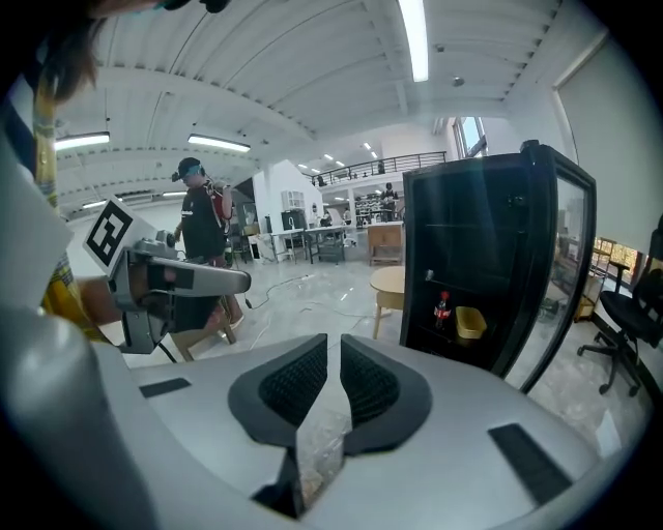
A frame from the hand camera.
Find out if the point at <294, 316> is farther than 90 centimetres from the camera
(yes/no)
yes
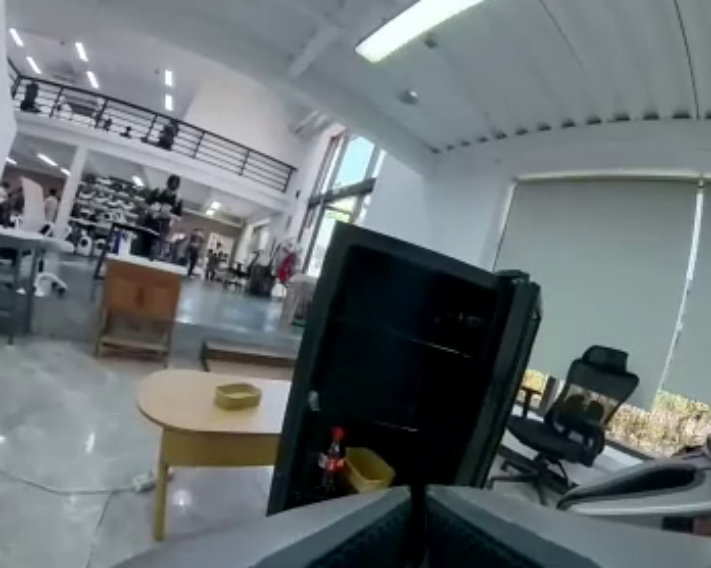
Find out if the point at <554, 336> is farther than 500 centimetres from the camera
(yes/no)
no
